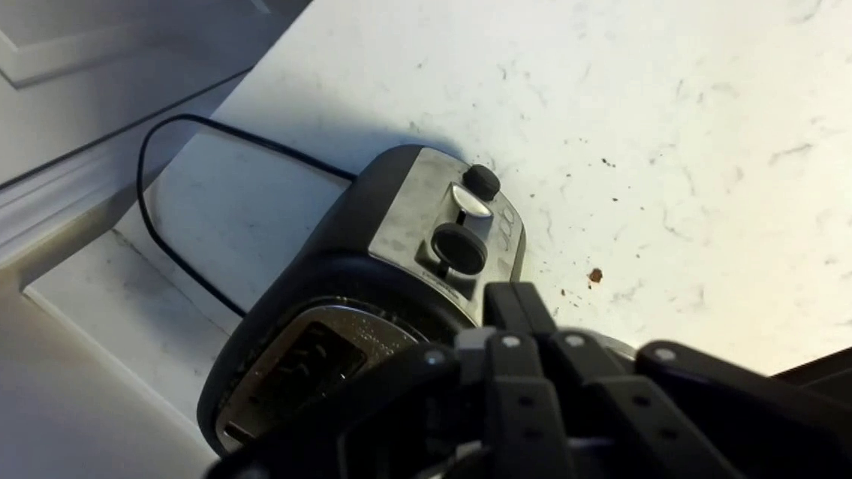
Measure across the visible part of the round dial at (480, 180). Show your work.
True size ~ 2.7 cm
Opposite edges: (467, 169), (496, 194)
Size in pixels = sqrt((496 - 467)**2 + (194 - 169)**2) = 38 px
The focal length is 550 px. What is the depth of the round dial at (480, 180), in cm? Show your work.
Distance = focal length * true size / size in pixels = 550 * 2.7 / 38 = 39.1 cm
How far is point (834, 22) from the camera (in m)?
0.34
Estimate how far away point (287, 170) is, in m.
0.49
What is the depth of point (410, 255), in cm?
30.9
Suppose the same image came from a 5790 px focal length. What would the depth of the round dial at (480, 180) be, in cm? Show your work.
Distance = focal length * true size / size in pixels = 5790 * 2.7 / 38 = 411.4 cm
